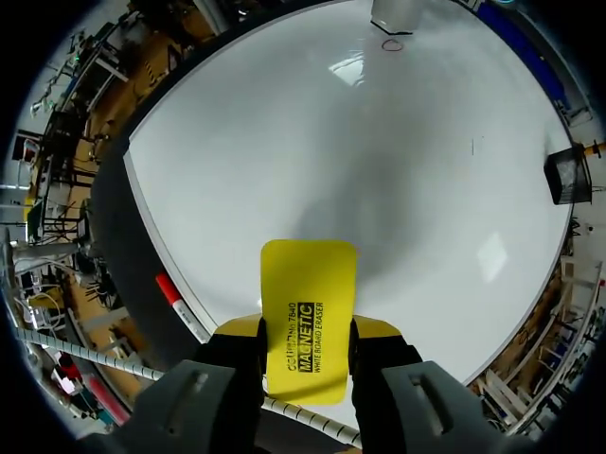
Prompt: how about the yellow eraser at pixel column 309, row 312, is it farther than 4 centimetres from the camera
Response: Yes

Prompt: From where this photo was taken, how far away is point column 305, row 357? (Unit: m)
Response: 0.090 metres

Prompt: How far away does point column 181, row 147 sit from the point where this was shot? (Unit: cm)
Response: 17.4 centimetres

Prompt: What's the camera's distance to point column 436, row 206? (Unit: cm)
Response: 15.3 centimetres

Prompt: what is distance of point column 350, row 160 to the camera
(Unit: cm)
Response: 16.0 centimetres

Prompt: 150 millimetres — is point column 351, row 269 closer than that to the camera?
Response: Yes

